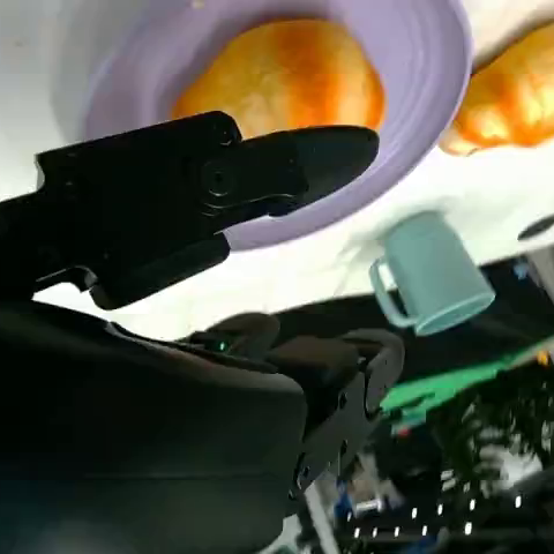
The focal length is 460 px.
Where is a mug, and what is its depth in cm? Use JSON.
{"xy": [431, 278], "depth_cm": 39.7}
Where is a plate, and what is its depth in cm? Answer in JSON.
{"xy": [436, 69], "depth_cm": 23.8}
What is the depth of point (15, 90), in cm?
17.9
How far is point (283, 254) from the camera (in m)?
0.396
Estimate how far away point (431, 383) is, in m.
0.933
